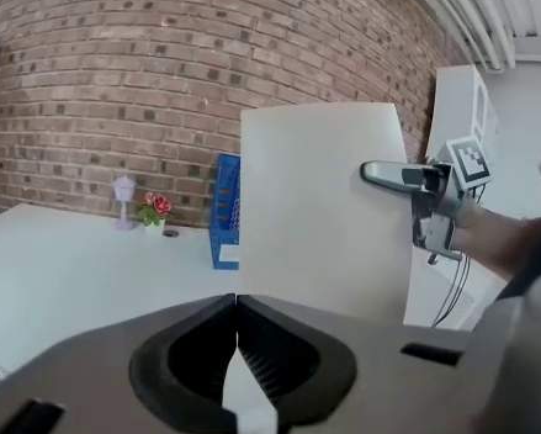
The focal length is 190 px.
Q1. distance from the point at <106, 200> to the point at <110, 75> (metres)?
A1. Around 0.466 m.

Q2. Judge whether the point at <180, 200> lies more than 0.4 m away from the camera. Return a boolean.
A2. True

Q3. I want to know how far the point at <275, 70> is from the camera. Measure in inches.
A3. Somewhere near 23.1 in.

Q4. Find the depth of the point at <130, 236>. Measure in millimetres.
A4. Looks like 515 mm.

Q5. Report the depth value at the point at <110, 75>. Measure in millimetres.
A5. I'd say 379 mm.

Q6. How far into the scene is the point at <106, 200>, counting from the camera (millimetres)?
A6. 535 mm from the camera.

